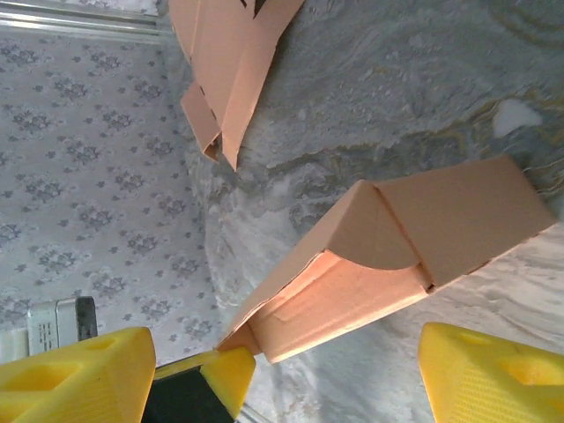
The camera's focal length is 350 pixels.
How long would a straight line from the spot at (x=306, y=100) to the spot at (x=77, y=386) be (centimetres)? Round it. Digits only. 28
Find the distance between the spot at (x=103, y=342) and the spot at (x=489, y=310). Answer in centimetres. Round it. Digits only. 20
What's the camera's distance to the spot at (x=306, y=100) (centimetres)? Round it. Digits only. 31
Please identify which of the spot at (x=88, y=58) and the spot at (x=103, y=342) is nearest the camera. spot at (x=103, y=342)
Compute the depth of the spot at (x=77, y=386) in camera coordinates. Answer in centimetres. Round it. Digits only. 6
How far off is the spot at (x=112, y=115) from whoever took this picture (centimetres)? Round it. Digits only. 62
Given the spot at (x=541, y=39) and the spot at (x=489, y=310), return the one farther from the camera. spot at (x=489, y=310)
